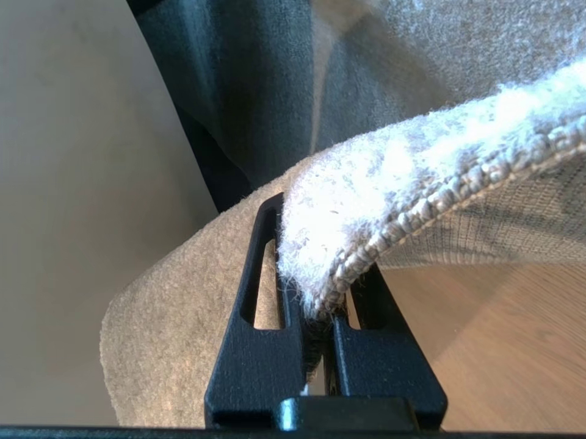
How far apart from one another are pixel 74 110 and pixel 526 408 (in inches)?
18.18

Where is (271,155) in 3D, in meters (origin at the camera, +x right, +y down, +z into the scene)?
(-0.026, -0.074, 0.458)

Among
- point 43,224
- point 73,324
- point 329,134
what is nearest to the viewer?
point 43,224

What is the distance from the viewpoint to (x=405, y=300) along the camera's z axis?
1.430ft

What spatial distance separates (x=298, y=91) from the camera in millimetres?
345

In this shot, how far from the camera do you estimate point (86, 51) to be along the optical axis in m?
0.19

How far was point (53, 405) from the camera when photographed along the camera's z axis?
12.33 inches

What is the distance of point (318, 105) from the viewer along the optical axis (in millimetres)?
336

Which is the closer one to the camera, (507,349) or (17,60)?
(17,60)

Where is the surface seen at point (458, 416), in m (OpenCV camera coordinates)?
(0.225, 0.270, 0.546)

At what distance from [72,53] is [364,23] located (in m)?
0.17

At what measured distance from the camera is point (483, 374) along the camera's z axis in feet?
1.37

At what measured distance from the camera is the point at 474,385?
0.45 meters

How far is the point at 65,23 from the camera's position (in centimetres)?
17.4

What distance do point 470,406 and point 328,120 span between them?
39.8cm

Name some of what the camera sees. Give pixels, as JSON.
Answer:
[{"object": "rug", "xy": [368, 207]}]

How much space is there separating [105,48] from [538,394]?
0.43 metres

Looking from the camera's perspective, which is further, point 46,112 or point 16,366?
point 16,366
